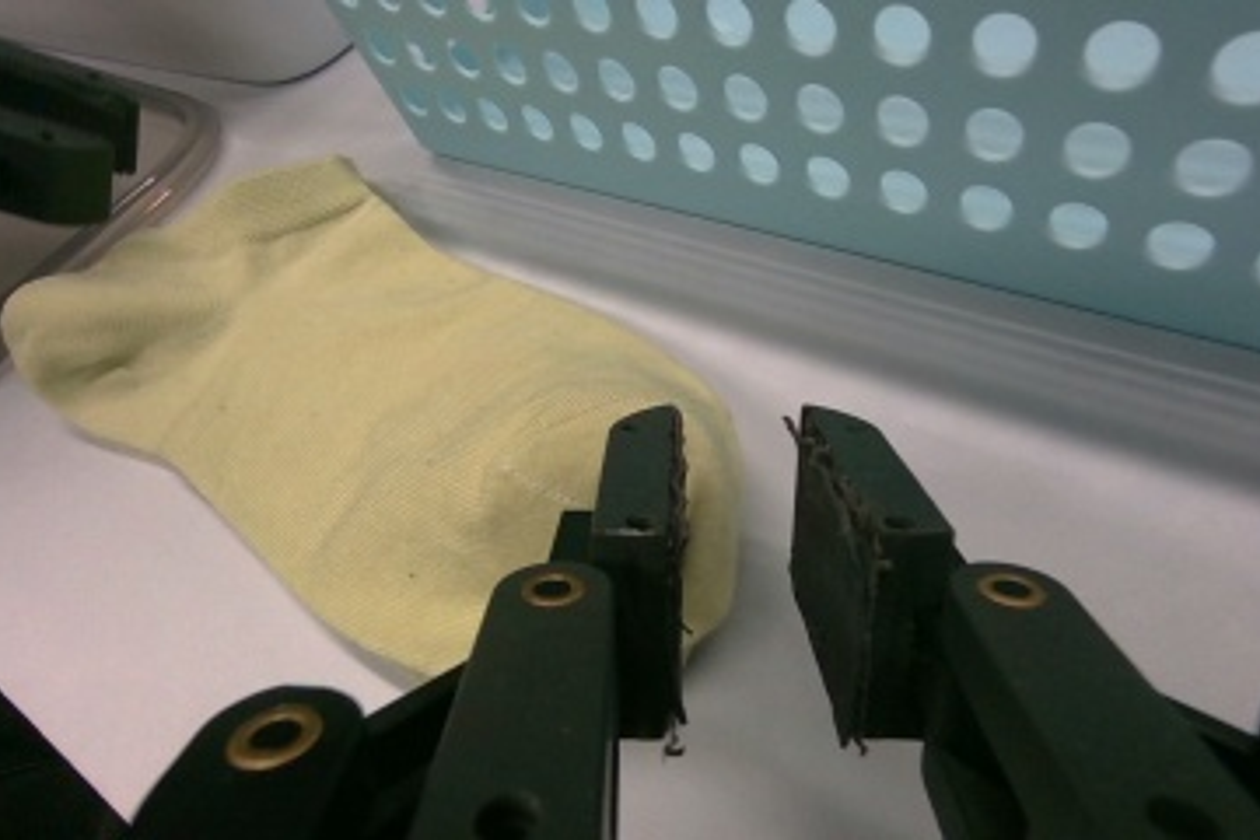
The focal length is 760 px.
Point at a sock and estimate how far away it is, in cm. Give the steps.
Location: (337, 404)
Endpoints: (291, 588), (479, 268)
Apparent size = sqrt((479 - 291)^2 + (588 - 268)^2) = 371 px
Actual size: about 8.2 cm
Depth = focal length * actual size / apparent size = 760 * 8.2 / 371 = 16.8 cm
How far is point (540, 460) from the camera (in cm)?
12.6
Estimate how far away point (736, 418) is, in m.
0.15
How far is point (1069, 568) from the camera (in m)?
0.12
